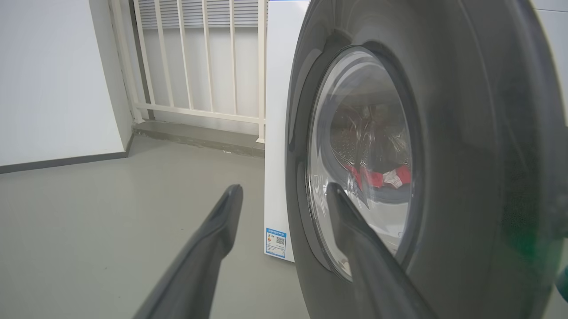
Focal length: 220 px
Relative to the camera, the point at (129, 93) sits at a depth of 161 cm.
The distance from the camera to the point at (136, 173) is 127 cm.
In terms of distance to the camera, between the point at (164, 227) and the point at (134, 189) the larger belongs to the point at (134, 189).
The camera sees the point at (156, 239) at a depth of 81 cm.
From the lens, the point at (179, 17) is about 131 cm away.
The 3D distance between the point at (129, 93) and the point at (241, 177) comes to 119 cm.
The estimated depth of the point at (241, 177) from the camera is 126 cm.
